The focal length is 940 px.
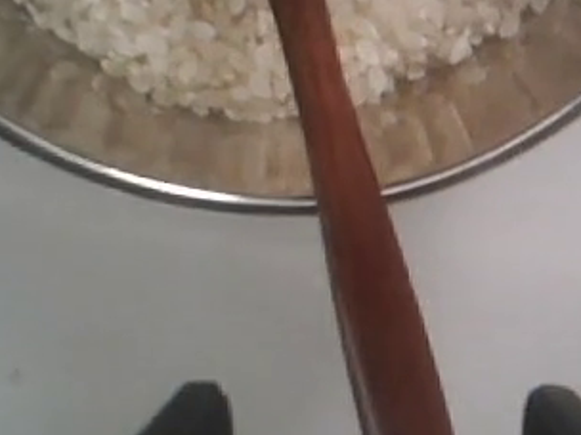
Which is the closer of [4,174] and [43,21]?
[43,21]

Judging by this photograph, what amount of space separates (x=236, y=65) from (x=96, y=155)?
0.031 metres

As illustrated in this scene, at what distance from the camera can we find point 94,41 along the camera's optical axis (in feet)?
0.535

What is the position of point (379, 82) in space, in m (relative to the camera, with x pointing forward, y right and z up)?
(0.168, 0.016, 0.024)

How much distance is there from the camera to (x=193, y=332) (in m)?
0.249

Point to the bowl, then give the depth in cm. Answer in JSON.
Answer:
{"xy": [56, 81], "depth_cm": 15.6}

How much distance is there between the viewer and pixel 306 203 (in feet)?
0.496

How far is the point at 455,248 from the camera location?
242 mm

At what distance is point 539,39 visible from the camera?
0.159 meters

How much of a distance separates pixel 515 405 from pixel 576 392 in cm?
1.8

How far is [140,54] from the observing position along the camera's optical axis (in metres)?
0.164

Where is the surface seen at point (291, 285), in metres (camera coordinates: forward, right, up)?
(0.244, 0.000, -0.018)

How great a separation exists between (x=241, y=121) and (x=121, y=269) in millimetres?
86

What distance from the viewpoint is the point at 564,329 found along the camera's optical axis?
0.838 ft

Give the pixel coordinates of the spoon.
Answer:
[369, 292]

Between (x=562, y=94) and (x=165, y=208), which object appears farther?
(x=165, y=208)

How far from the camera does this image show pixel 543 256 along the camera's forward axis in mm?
244

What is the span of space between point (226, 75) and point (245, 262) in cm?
8.3

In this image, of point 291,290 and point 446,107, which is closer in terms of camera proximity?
point 446,107
